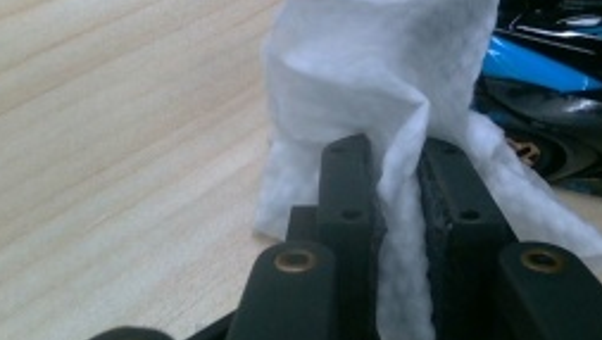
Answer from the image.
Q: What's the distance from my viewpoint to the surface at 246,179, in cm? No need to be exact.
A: 12cm, roughly.
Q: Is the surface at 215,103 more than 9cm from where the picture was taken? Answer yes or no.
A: yes
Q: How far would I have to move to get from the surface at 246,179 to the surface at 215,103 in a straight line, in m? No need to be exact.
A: It comes to 0.02m.
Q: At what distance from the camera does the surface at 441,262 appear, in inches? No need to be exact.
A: 3in, roughly.
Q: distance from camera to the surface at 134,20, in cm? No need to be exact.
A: Approximately 13cm.
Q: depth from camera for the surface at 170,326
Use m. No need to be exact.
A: Roughly 0.10m from the viewpoint.
